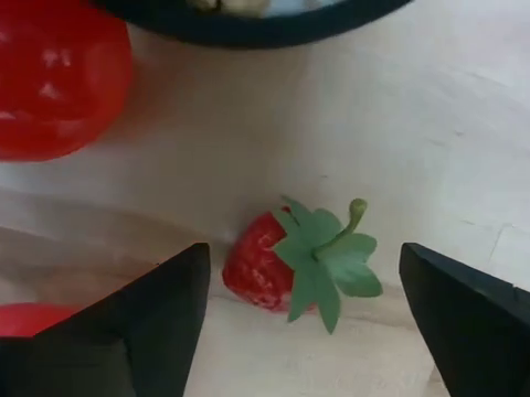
Question: Claim one: the small strawberry seen at <288, 265> sits left of the red fruit seen at <23, 71>. Claim two: the small strawberry seen at <288, 265> sits right of the red fruit seen at <23, 71>. Which claim is false, the second claim or the first claim?
Answer: The first claim.

Question: To tow the red fruit seen at <23, 71> toward the nearer side edge of the picture, do you pull it right?
Answer: No.

Question: If you convert top-origin pixel y to y-up coordinates using y' = height - y, which has the larger y', the red fruit seen at <23, 71> or the small strawberry seen at <288, 265>?
Answer: The red fruit.

